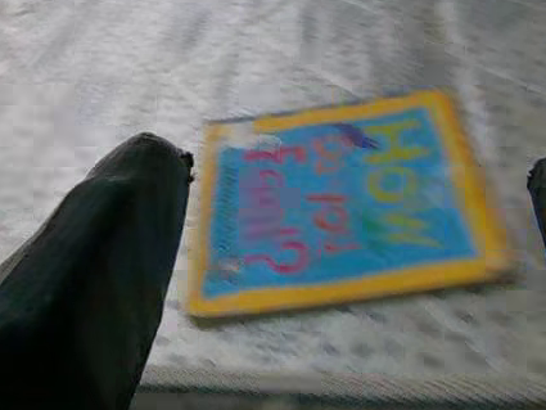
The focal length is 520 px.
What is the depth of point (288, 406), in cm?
26.8
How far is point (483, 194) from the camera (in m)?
0.328
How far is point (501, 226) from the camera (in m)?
0.310
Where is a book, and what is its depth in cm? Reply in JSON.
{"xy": [356, 201], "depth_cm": 33.7}
